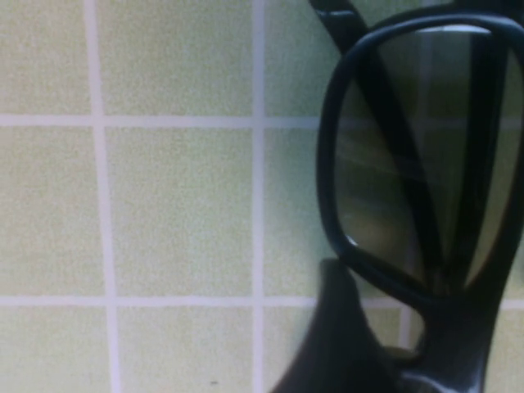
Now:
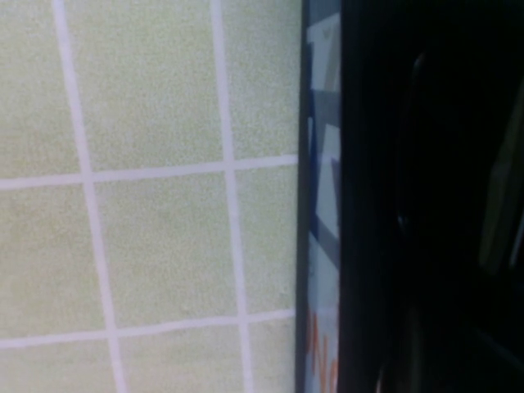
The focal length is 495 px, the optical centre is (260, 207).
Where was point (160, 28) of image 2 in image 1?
out of view
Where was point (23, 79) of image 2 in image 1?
out of view
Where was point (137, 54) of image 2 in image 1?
out of view
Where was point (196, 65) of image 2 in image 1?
out of view
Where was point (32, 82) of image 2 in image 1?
out of view
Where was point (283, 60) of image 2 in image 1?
out of view
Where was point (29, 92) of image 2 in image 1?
out of view
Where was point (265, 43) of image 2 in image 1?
out of view
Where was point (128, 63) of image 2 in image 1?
out of view
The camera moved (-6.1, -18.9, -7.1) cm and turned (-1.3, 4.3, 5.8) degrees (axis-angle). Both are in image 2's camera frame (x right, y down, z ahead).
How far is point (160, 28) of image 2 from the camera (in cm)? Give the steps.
Match in image 1: out of view, so can't triangulate
Depth by eye ~ 12.8 cm
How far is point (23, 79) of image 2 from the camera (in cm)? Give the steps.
Match in image 1: out of view, so can't triangulate
Depth by eye ~ 12.8 cm
